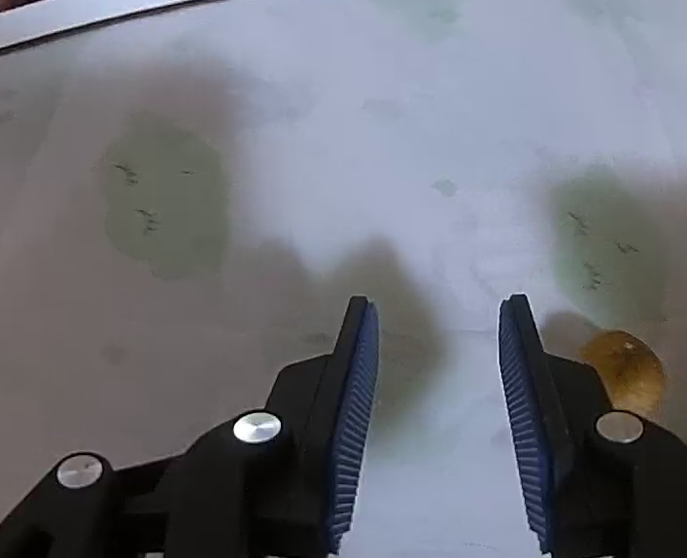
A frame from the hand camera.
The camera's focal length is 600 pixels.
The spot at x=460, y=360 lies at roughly 17 cm from the camera.
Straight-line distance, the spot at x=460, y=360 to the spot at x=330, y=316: 4 cm.
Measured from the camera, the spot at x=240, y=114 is 22 cm away.
